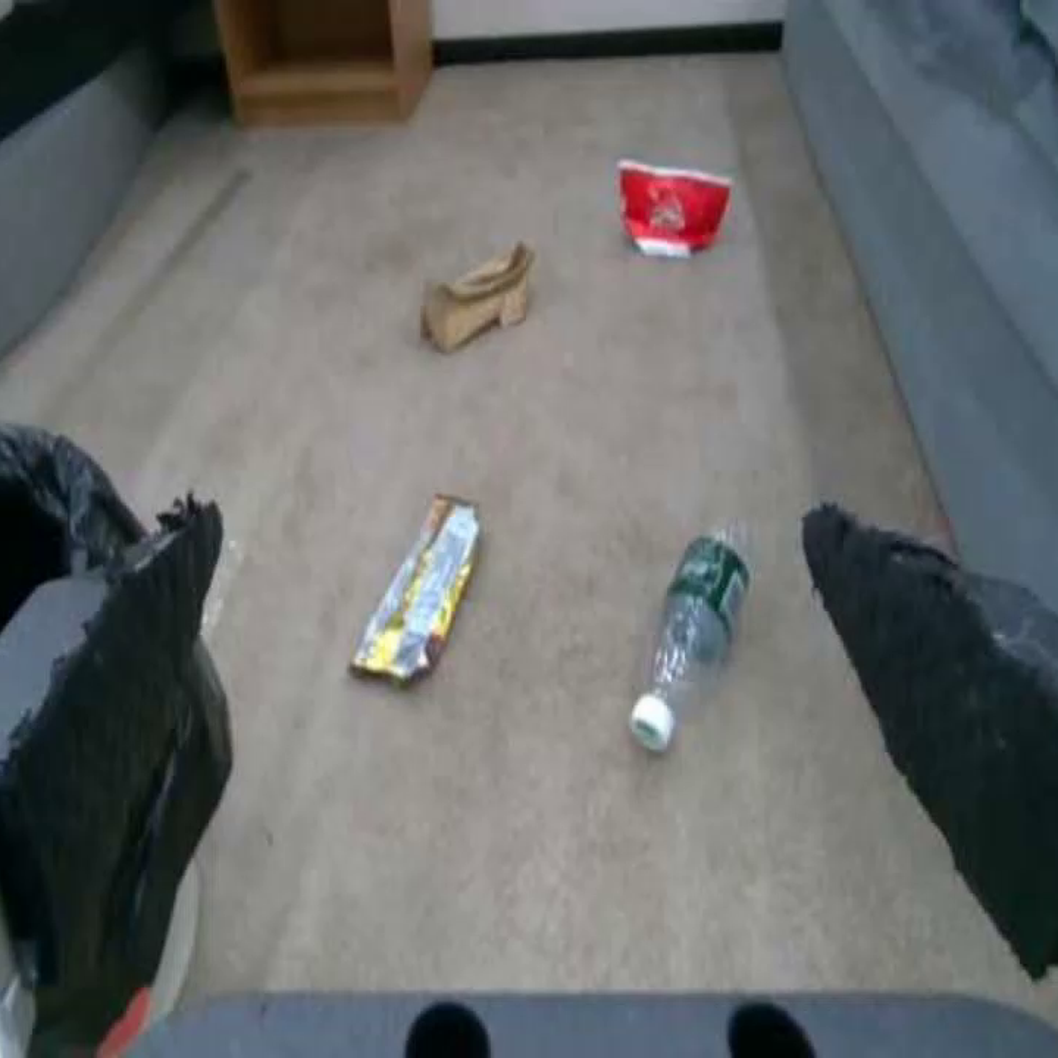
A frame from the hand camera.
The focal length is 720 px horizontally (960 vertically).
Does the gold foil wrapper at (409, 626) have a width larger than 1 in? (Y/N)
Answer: Y
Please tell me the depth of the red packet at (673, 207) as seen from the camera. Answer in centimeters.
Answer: 106.5 cm
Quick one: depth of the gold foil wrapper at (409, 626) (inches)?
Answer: 26.1 in
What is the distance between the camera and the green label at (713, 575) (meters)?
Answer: 0.592 m
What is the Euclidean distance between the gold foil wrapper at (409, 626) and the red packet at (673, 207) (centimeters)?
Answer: 69.2 cm
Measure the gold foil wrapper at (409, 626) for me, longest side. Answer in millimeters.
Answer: 181 mm
